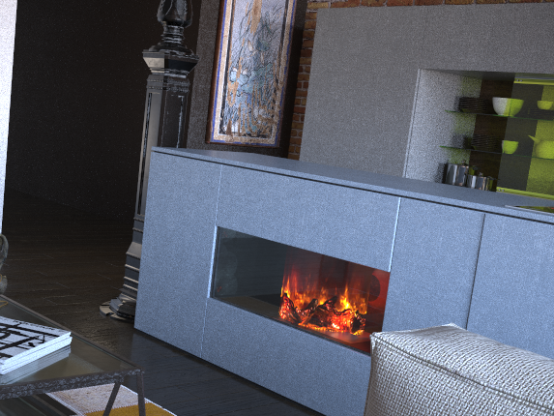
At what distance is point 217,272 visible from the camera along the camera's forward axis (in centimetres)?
347

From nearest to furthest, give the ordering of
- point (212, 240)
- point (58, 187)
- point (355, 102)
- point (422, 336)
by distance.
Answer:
point (422, 336)
point (212, 240)
point (355, 102)
point (58, 187)

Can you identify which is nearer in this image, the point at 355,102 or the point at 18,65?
the point at 355,102

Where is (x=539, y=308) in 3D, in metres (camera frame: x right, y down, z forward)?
(0.73, 0.28, 2.46)

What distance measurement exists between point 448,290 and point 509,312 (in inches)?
8.4

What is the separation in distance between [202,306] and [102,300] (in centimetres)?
104

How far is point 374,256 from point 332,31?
139 inches

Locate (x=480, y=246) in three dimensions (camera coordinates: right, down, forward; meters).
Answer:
(0.60, 0.11, 2.60)

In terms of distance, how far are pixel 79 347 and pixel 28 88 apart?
675cm

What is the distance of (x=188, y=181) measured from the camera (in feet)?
11.7

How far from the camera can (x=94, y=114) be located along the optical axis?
753 centimetres

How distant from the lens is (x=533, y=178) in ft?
17.7

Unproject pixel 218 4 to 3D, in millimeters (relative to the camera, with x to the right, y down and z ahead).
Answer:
(-453, -1545, 6595)

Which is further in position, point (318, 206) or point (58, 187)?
point (58, 187)

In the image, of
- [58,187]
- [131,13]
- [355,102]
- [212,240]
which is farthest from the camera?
[58,187]

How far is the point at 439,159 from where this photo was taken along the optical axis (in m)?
5.89

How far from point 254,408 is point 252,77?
13.9 ft

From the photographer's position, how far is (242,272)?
3.36 m

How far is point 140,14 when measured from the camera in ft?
23.1

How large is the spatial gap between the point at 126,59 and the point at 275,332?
4.51 meters

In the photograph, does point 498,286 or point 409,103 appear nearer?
point 498,286

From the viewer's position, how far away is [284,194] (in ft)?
10.4

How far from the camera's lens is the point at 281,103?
7.16m
